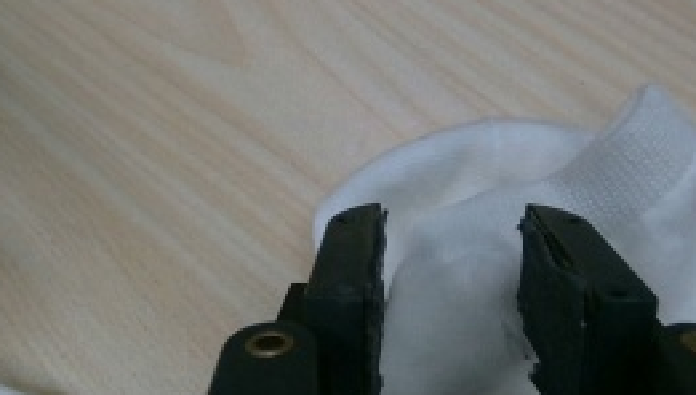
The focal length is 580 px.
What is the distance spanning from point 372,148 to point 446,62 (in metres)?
0.032

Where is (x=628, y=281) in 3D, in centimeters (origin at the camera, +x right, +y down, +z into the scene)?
(3.6, 1.1, 7.0)

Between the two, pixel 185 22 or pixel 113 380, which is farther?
pixel 185 22

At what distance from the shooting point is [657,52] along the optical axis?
148mm

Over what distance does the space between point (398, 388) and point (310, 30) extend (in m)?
0.105

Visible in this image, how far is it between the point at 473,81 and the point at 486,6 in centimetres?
2.5

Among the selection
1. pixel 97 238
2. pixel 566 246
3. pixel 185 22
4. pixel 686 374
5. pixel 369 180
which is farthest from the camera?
pixel 185 22

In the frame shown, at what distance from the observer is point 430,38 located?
15.6 cm

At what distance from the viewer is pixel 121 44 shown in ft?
0.540

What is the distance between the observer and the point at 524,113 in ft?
0.473

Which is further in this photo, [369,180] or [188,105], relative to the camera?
[188,105]

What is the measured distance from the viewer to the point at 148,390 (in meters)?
0.126

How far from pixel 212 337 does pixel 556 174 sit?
0.081 meters

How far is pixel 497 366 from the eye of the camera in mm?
92

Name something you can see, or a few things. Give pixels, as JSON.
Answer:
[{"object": "small white knitted sock", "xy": [638, 257]}]

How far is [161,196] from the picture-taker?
145 millimetres

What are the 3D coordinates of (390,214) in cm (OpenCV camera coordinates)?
(0.9, 0.4, 11.8)

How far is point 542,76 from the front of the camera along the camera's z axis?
5.82 inches
